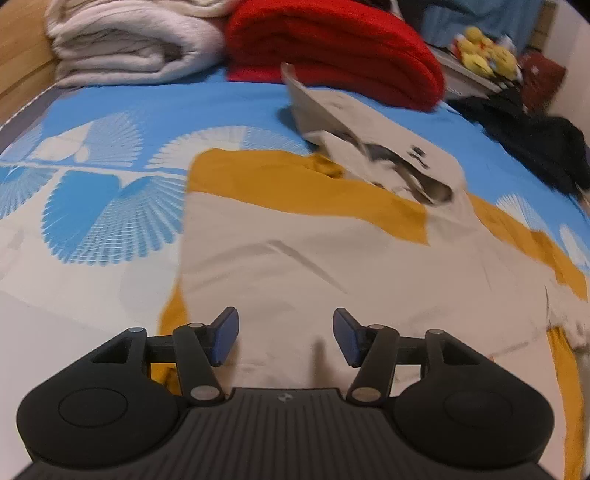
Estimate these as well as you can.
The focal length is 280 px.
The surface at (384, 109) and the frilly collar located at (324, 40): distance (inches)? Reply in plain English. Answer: I can't see the frilly collar here.
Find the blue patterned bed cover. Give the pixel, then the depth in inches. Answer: (240, 103), 20.0 inches
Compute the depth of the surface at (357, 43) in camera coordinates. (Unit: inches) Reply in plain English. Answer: 19.0 inches, roughly.
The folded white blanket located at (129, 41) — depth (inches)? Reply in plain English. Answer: Around 18.2 inches.
